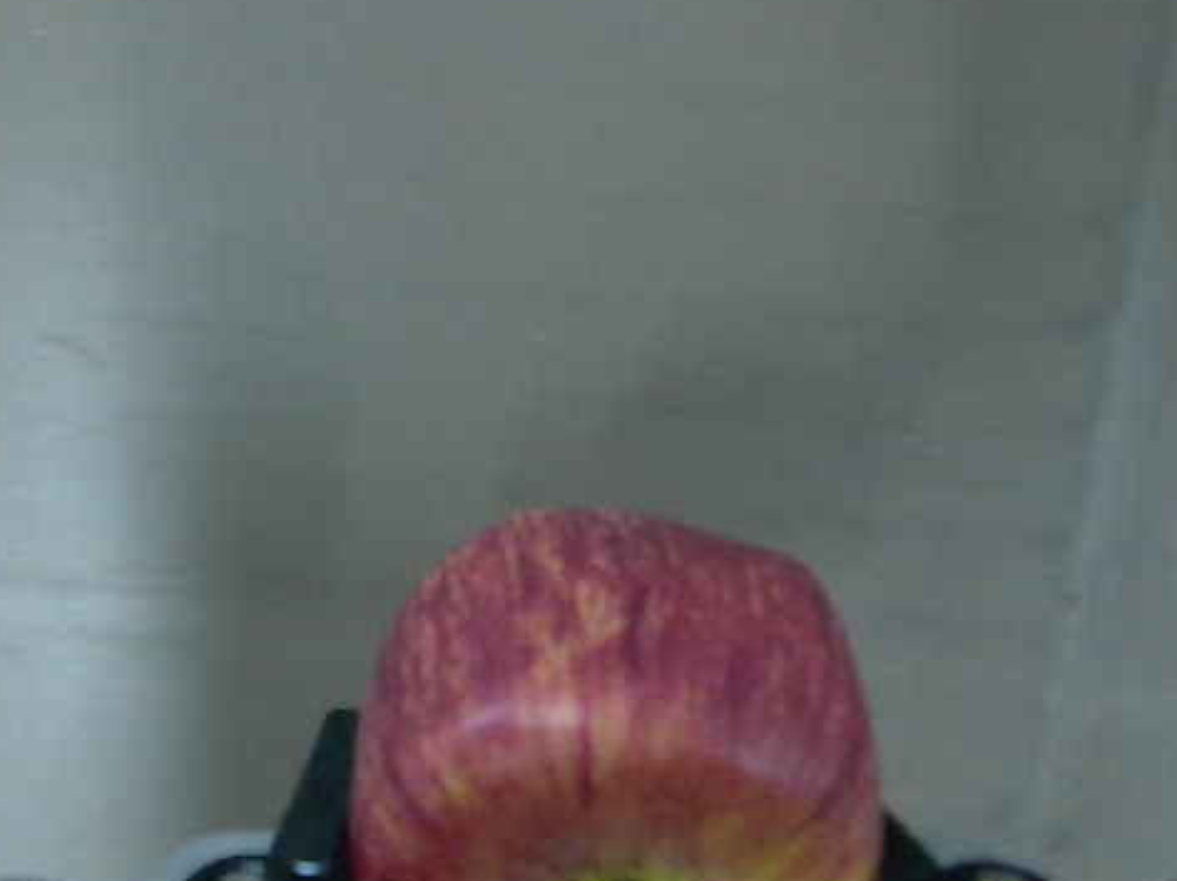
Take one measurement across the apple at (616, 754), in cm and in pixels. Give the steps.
Real size ≈ 5.3 cm
Endpoints: (357, 754), (874, 754)
Size in the image = 874 − 357 = 517 px
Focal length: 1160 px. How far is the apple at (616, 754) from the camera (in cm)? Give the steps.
Depth = focal length × real size ÷ size in the image = 1160 × 5.3 ÷ 517 = 11.9 cm
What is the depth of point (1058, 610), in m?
0.238
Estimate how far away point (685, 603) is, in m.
0.119
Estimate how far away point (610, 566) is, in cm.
12.4
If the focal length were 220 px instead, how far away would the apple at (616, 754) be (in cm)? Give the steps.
Depth = focal length × real size ÷ size in the image = 220 × 5.3 ÷ 517 = 2.3 cm
